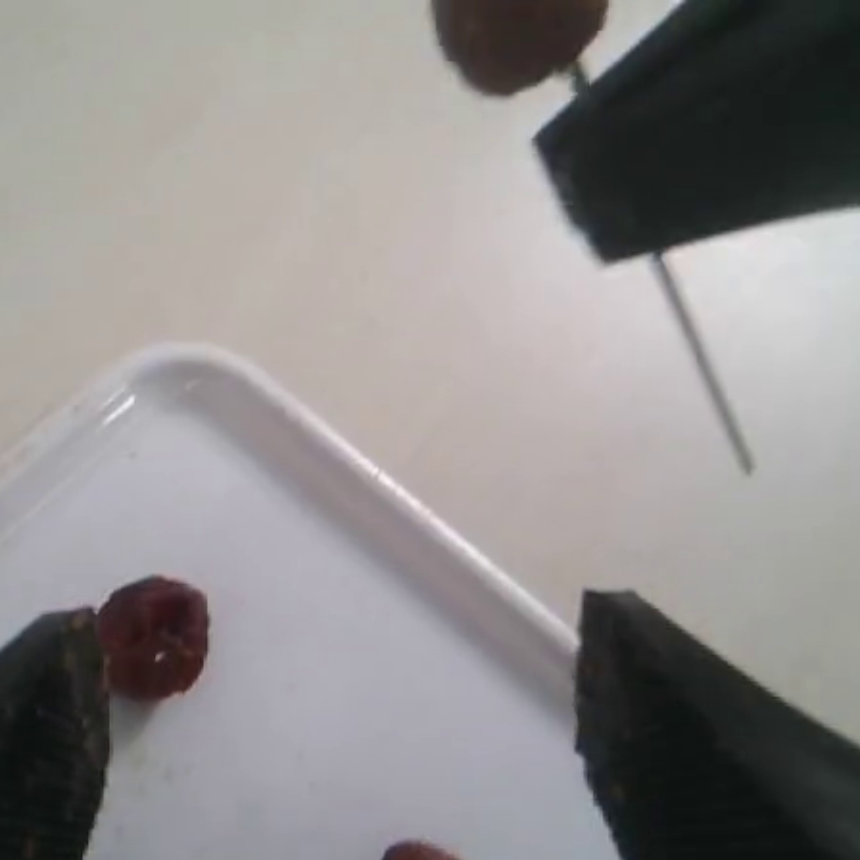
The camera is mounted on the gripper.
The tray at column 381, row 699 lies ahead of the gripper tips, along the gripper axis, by 0.107 metres.
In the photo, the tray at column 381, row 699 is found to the right of the gripper.
